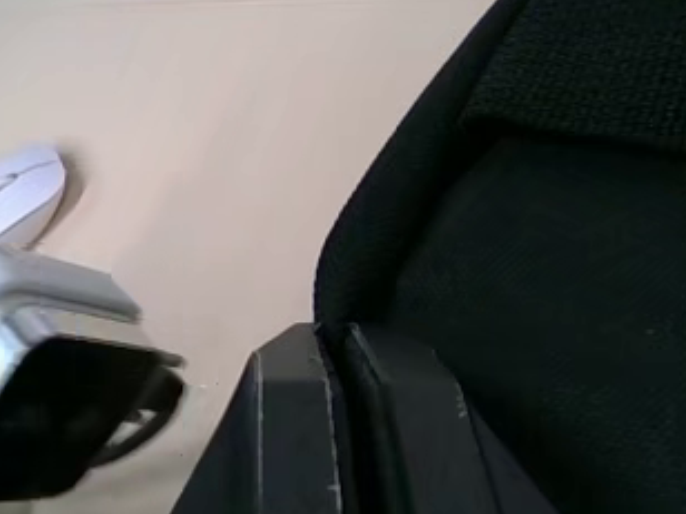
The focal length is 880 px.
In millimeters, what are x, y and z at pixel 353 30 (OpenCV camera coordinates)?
(3, -82, 319)

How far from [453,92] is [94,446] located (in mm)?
109

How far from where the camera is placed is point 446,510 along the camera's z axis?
0.065 m

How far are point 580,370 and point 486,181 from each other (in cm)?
3.0

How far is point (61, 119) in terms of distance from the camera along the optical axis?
40.5 centimetres

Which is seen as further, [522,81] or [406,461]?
[522,81]

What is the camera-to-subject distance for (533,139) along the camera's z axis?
12.0 centimetres

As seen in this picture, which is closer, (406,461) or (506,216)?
(406,461)

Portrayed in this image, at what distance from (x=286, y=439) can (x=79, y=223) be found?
29.8 cm

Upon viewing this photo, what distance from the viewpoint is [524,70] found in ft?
0.398

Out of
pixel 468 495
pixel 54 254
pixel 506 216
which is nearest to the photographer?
pixel 468 495

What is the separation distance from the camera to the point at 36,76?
44.4cm

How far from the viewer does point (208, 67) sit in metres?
0.360

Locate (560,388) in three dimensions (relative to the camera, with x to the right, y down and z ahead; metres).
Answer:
(0.024, 0.015, 0.101)

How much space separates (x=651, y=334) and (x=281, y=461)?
2.04 inches

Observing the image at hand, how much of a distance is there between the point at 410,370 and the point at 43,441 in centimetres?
11.1

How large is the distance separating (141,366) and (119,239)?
6.28 inches

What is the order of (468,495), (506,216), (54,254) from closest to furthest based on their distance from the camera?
(468,495), (506,216), (54,254)

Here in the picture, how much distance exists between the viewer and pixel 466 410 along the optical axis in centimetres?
7.5

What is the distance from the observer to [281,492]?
65 millimetres

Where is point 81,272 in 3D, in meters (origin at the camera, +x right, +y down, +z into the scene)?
(-0.053, 0.003, 0.174)

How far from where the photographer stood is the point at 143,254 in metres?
0.312
